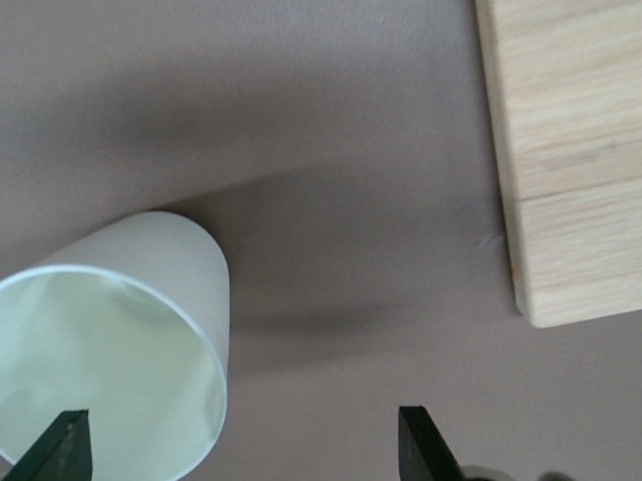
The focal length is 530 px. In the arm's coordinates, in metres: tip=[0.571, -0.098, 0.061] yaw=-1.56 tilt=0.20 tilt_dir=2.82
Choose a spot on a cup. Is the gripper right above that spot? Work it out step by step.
Cup: at (108, 330)
Where the gripper would land: (261, 319)
Error right in the image ≈ -0.059 m
Error up in the image ≈ 0.005 m (measured parallel to the ground, though from here the point appears below the landing spot)
Image right, in the arm's axes = (cos(yaw), sin(yaw)) = (cos(-1.56), sin(-1.56)) = (0.011, -1.000)
Image up, in the arm's axes = (-sin(yaw), cos(yaw)) = (1.000, 0.011)
Move = error right * image right + error up * image up = -0.059 * (0.011, -1.000) + 0.005 * (1.000, 0.011) = (0.004, 0.059) m
Target = tip + move = (0.571, -0.098) + (0.004, 0.059) = (0.575, -0.039) m
Distance to move = sqrt(0.004^2 + 0.059^2) = 0.059 m
Lined up (within 0.02 m)? 0.059 >= 0.02, so no
